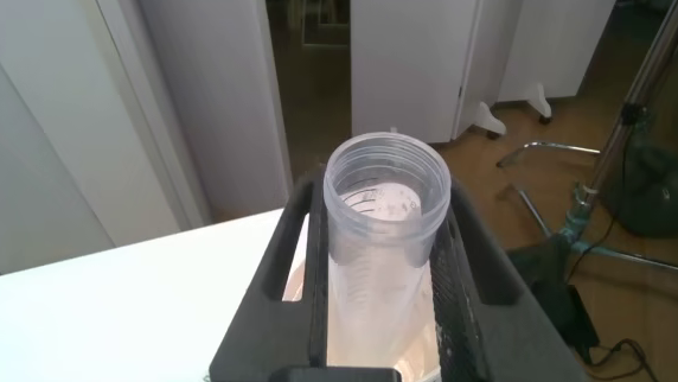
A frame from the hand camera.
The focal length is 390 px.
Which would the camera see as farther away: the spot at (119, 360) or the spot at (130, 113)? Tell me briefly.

The spot at (130, 113) sits farther back.

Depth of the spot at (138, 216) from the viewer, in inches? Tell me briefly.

It's about 39.6 in away.

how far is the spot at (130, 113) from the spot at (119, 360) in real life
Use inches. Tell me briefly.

approx 24.7 in

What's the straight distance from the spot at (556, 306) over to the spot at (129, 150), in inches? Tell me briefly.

Estimated: 40.7 in.

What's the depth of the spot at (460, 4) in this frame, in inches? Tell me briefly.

The depth is 46.5 in.

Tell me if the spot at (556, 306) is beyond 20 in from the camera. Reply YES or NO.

YES

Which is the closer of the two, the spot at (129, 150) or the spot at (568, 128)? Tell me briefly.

Pretty sure it's the spot at (129, 150).

